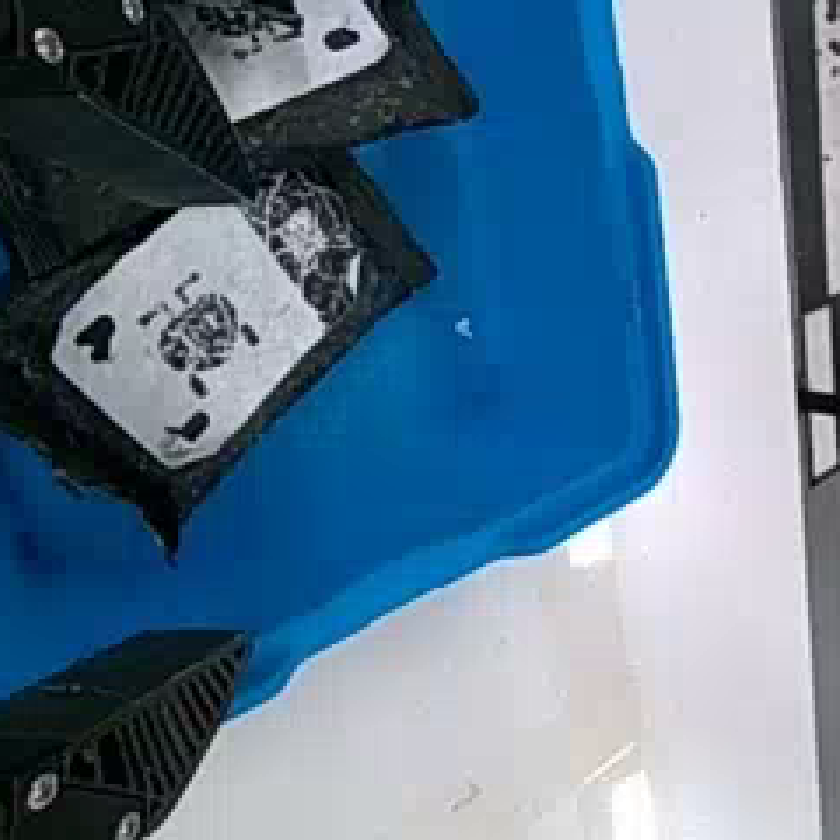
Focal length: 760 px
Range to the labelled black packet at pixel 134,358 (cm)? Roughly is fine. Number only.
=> 20
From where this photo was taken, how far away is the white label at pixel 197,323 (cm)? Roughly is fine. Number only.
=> 21
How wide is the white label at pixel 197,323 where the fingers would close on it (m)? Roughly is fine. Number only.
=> 0.05
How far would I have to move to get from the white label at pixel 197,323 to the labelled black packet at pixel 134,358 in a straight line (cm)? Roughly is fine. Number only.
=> 2
